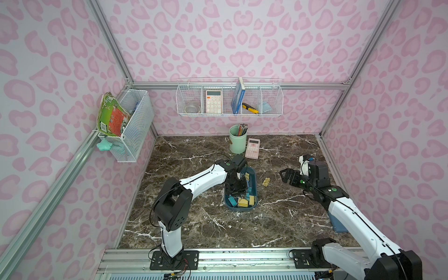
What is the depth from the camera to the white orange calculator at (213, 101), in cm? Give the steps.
True size ~ 12.8 cm
Opposite edges: (213, 89), (213, 113)
Apparent size = 113 - 89 = 24 px
Focal length ~ 170 px
Distance from the camera = focal length * true size / apparent size = 170 * 12.8 / 24 = 90.7 cm
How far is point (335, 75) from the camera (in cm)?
95.3
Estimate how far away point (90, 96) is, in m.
0.716
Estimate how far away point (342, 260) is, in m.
0.548
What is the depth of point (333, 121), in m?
1.145
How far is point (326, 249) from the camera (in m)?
0.622
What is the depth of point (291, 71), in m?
0.938
